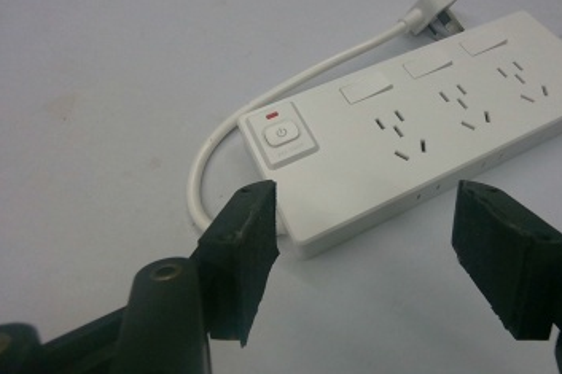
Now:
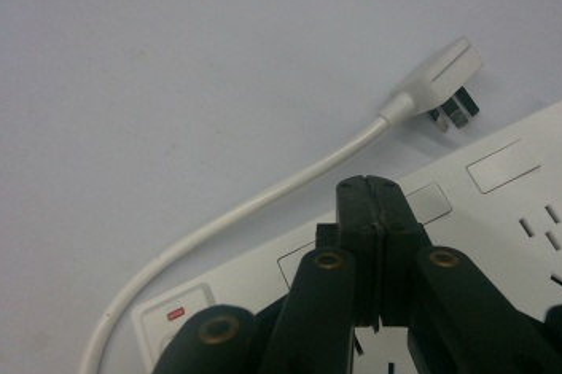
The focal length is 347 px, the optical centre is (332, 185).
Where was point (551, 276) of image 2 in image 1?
[521, 96]
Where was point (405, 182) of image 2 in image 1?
[420, 50]
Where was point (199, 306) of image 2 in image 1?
[288, 111]
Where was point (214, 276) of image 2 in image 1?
[296, 98]
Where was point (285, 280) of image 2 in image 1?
[345, 98]
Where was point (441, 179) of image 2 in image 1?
[444, 48]
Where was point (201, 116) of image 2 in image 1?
[270, 37]
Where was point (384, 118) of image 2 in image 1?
[404, 21]
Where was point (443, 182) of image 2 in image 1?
[445, 50]
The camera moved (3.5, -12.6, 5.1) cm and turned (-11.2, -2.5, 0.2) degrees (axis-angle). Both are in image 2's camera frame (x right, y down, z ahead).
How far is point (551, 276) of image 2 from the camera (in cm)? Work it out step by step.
In image 1: (521, 96)
Lens distortion: small
With the camera's turn undone = (521, 96) rotated by (11.2, 2.5, -0.2) degrees = (556, 14)
Parallax in y = 14 - 276 = -262 px
Pixels from centre = 14 - 185 = -171 px
Depth = (focal length · move down - pixels from centre · move ahead) / parallax = (347 · (-12.6) - (-171) · 5.1) / (-262) = (-4372.2 - (-872.1)) / (-262) = -3500.1 / (-262) = 13.4 cm
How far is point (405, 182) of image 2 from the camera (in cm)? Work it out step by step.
In image 1: (420, 50)
Lens distortion: small
With the camera's turn undone = (420, 50) rotated by (11.2, 2.5, -0.2) degrees = (446, -39)
Parallax in y = -39 - 182 = -221 px
Pixels from centre = -39 - 185 = -224 px
Depth = (focal length · move down - pixels from centre · move ahead) / parallax = (347 · (-12.6) - (-224) · 5.1) / (-221) = (-4372.2 - (-1142.4)) / (-221) = -3229.8 / (-221) = 14.6 cm
